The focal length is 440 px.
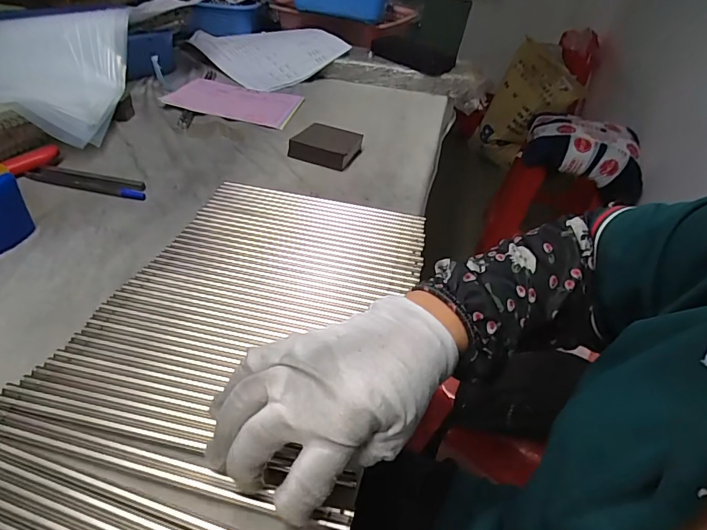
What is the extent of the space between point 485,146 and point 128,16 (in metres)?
1.77

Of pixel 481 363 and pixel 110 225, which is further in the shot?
pixel 110 225

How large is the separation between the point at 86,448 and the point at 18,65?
51.8 centimetres

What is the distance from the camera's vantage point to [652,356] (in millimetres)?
206

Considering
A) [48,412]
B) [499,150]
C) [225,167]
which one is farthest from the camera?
[499,150]

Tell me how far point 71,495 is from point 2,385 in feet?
0.32

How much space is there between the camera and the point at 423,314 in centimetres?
26.7

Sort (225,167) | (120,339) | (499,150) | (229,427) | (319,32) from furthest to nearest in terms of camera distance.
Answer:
1. (499,150)
2. (319,32)
3. (225,167)
4. (120,339)
5. (229,427)

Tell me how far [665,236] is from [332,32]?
73.3 centimetres

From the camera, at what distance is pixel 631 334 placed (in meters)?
0.24

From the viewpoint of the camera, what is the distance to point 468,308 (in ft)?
0.90

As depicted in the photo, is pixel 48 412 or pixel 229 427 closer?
pixel 229 427

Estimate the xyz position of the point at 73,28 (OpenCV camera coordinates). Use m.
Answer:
(-0.361, -0.304, 0.557)

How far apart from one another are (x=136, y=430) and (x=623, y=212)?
0.35 m

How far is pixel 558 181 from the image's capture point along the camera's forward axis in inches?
53.22

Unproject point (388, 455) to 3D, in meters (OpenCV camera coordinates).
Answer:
(0.019, 0.105, 0.241)

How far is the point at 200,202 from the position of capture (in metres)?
0.46

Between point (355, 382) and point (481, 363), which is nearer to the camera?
point (355, 382)

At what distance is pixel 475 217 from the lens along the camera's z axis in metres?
2.15

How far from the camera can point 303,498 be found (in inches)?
8.31

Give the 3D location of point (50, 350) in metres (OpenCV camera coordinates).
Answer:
(-0.212, 0.060, 0.303)

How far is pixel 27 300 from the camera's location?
13.30 inches

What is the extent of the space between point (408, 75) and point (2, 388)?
0.73 metres
